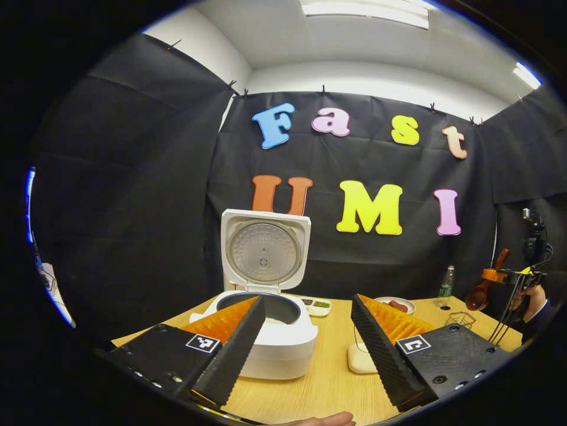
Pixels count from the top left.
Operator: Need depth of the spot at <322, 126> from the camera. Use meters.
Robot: 0.964
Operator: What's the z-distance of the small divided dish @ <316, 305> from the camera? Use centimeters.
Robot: 64.5
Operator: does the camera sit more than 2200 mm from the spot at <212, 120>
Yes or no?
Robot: no
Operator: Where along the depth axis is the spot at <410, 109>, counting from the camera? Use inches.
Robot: 32.3
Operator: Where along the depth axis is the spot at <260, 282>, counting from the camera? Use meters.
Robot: 0.490
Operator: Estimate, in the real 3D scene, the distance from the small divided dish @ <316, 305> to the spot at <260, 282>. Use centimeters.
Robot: 30.9
